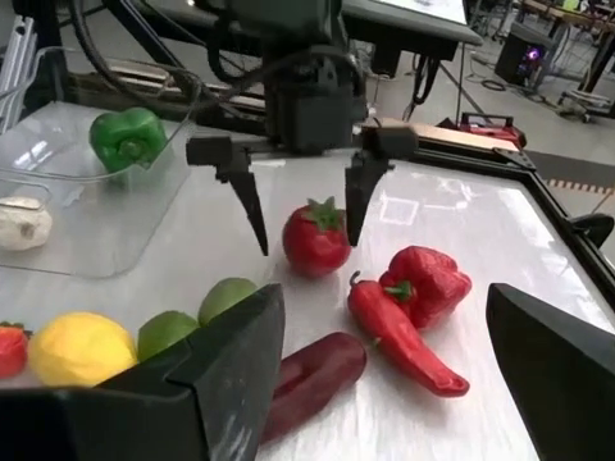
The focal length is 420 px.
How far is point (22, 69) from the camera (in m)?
0.507
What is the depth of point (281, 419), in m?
0.268
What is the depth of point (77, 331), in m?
0.264
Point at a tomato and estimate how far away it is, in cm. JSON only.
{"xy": [314, 240], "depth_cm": 36.3}
